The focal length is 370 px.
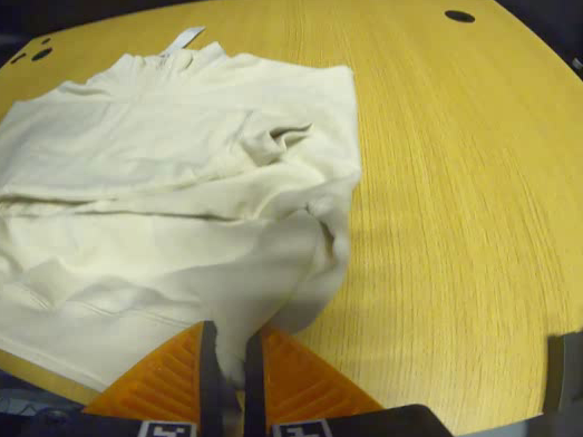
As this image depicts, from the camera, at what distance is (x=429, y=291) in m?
0.245

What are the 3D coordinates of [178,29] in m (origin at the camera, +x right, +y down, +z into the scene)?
(-0.188, -0.375, 0.523)

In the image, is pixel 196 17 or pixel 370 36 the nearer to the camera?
pixel 370 36

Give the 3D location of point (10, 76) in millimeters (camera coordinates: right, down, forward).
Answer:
(-586, -329, 525)

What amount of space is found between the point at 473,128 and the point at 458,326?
0.745 feet

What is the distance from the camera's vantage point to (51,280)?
0.233 meters

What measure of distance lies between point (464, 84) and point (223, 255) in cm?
36.0

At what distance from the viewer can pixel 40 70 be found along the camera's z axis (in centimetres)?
51.3

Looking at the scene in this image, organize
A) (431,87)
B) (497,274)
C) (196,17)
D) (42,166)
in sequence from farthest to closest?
(196,17) → (431,87) → (42,166) → (497,274)

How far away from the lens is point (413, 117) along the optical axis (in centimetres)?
34.9

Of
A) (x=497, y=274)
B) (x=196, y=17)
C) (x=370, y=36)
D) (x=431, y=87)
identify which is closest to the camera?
(x=497, y=274)

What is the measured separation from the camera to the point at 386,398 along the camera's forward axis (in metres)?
0.203

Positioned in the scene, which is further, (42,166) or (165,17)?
(165,17)

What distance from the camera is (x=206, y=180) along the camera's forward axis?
11.15 inches

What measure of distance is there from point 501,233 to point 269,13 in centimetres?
53.5

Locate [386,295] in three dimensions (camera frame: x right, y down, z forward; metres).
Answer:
(0.069, 0.064, 0.247)

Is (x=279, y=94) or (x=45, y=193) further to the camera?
(x=279, y=94)

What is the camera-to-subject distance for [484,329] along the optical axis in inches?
8.75

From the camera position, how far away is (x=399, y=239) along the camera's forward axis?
0.894ft

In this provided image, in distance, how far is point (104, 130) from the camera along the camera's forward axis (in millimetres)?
365

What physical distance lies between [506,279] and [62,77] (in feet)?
2.269

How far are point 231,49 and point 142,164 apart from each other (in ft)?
0.905

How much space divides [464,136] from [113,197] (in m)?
0.343
